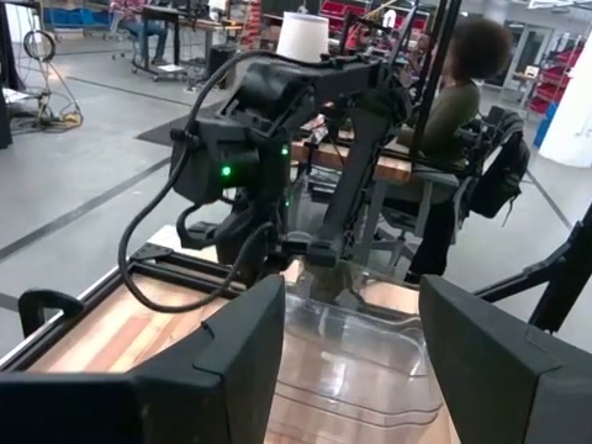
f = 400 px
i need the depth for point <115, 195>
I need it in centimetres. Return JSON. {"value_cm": 292.9}
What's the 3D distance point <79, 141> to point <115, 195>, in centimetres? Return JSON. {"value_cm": 115.1}
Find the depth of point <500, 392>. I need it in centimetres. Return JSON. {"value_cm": 6.5}
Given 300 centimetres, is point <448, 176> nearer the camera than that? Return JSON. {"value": true}
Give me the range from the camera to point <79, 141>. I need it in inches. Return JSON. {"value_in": 145.9}
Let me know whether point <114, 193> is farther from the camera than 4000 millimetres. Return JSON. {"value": false}
